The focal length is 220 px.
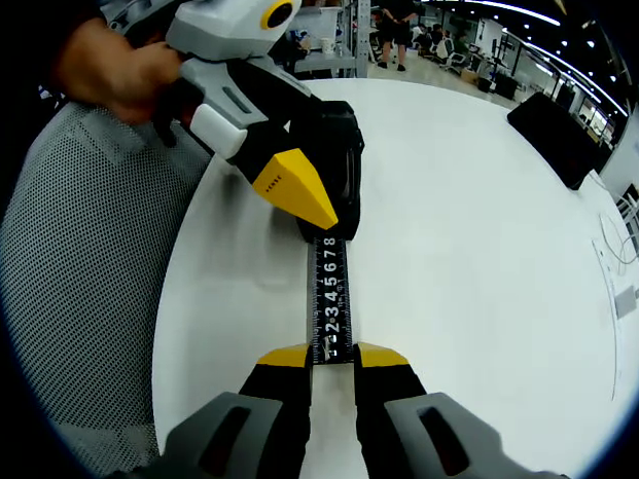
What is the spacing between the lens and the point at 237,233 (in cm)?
17.7

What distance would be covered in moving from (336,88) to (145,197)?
1.200 ft

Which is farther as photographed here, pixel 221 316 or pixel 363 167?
pixel 363 167

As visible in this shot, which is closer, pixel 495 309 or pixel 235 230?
pixel 495 309

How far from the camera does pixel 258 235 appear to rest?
6.84 inches

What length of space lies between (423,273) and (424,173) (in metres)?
0.116

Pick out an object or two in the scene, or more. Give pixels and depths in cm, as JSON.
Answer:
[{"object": "blade", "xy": [328, 288], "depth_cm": 13.2}]

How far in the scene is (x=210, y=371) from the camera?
0.386 feet

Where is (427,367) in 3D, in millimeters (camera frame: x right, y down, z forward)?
(69, 83, 111)

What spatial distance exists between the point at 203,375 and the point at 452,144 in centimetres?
36.3

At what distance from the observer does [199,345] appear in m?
0.127

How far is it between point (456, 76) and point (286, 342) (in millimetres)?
5051

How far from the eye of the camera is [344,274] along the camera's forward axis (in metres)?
0.139

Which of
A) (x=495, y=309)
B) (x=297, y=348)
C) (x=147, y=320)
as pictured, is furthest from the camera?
(x=147, y=320)

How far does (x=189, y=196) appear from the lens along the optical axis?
22.8 centimetres

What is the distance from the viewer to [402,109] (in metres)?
0.288

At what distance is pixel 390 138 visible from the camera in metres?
0.240

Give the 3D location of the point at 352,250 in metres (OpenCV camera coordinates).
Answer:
(0.025, 0.008, 0.161)
